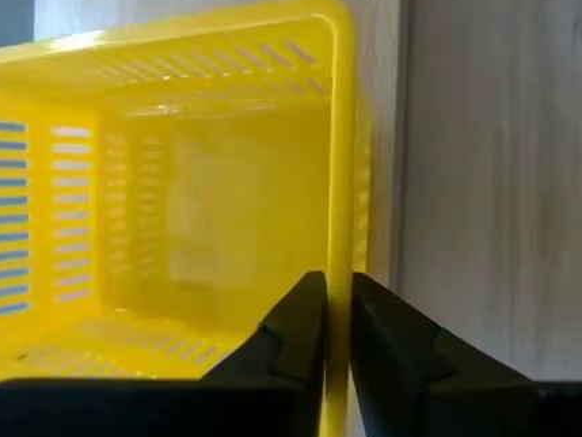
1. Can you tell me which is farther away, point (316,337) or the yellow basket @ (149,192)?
yellow basket @ (149,192)
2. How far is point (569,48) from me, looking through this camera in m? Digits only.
0.160
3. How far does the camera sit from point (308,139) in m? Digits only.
0.173
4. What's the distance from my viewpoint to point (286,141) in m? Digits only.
0.177
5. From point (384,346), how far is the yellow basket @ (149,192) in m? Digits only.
0.156
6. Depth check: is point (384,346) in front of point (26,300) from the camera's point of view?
Yes
